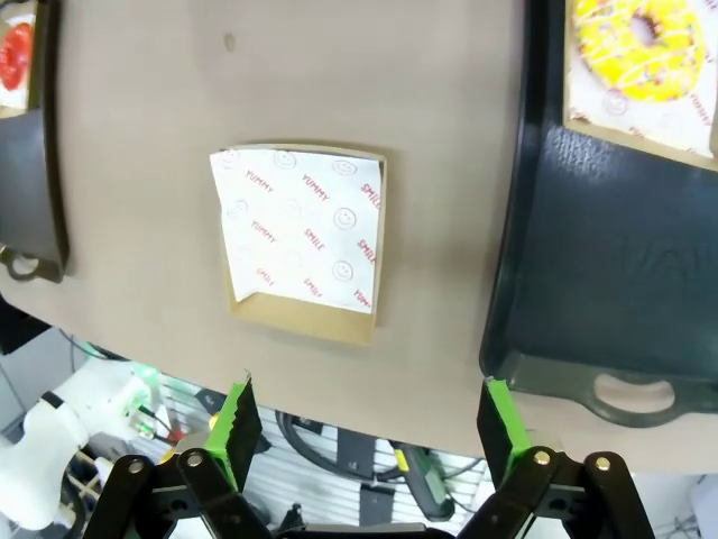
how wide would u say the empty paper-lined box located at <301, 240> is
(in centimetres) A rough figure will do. Something like 13 cm.
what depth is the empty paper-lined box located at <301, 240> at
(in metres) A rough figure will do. Depth: 0.33 m.
